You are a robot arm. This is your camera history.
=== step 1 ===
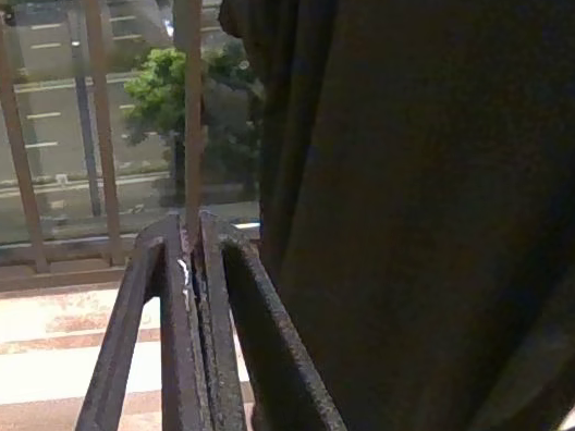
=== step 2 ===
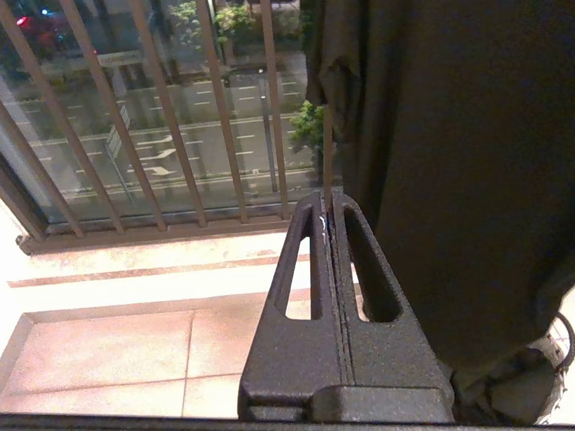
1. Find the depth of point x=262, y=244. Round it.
116 cm.
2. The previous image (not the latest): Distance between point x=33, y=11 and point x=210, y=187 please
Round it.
39 cm.
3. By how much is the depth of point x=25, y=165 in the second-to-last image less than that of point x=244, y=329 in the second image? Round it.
26 cm.
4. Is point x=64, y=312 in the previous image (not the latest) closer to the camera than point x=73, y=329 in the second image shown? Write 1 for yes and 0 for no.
1
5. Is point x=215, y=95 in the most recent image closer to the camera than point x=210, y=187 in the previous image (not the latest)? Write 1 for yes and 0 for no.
1
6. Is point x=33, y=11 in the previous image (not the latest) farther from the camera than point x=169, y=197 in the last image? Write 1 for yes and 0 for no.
0
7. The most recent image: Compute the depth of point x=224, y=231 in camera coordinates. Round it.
117 cm.
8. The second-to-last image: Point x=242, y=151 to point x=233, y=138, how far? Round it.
3 cm.
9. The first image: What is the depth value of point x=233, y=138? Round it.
106 cm.
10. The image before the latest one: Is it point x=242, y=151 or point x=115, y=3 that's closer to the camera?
Point x=115, y=3.
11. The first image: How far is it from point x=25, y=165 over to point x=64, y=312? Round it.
26 cm.
